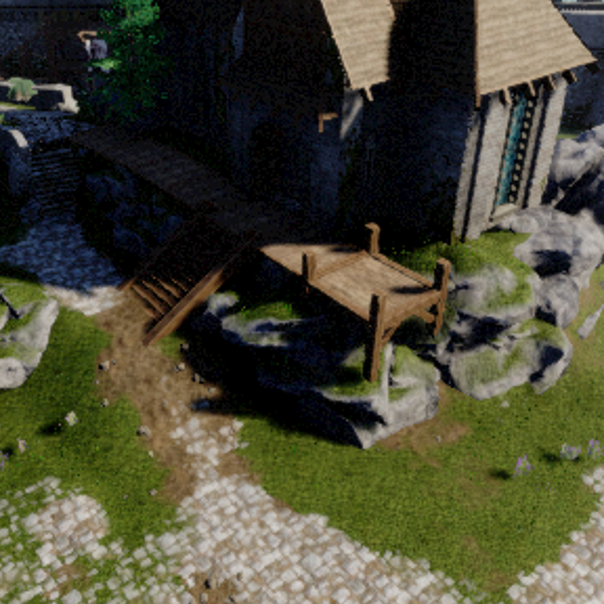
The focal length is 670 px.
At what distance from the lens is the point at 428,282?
76.4 feet

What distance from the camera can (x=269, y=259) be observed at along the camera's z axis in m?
23.9

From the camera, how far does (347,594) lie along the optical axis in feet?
60.7

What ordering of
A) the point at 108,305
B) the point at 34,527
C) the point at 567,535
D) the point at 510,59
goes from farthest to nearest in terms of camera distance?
the point at 108,305, the point at 510,59, the point at 567,535, the point at 34,527

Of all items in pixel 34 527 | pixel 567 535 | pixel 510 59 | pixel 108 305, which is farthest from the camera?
pixel 108 305

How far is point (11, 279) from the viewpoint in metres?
25.3

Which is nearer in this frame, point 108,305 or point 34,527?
point 34,527

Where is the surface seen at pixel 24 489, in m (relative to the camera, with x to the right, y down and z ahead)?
(-8.30, 5.47, 19.95)

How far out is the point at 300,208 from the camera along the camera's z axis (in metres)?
25.5

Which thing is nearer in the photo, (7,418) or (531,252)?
(7,418)

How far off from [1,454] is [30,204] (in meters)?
14.0

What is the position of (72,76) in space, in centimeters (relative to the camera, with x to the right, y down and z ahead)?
(-1975, -1938, 5343)

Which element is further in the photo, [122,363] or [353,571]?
[122,363]

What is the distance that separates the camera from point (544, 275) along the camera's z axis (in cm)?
2639

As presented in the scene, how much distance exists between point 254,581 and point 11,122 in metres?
27.7

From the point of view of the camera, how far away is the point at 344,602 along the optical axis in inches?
721

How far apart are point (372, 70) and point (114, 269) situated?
41.3 feet

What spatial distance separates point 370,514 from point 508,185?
1347 cm

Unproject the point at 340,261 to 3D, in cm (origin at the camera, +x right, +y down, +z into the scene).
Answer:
(123, -155, 2390)

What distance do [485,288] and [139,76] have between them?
767 inches

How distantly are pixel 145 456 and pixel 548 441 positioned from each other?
12.7 meters

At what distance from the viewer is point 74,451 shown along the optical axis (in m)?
21.1

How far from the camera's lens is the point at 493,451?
902 inches
